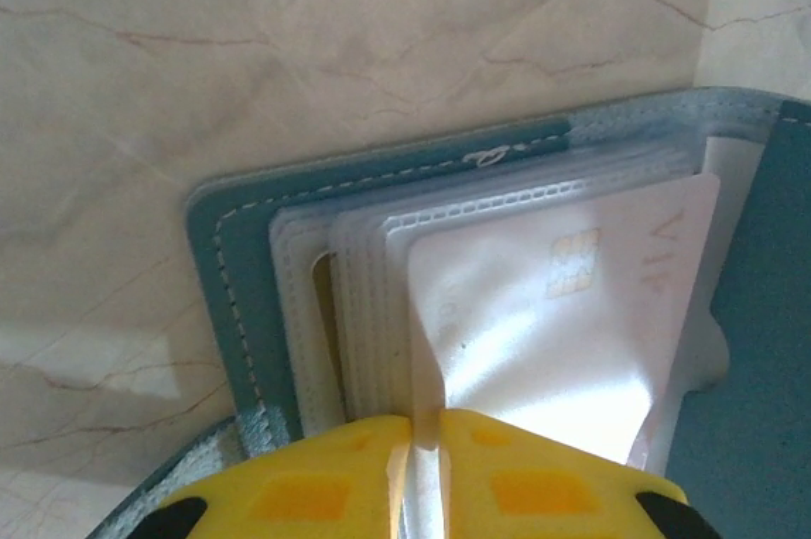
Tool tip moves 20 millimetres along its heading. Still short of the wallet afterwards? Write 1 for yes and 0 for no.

0

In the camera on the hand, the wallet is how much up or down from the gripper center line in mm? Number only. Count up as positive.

-12

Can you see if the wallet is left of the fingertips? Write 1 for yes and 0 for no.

0

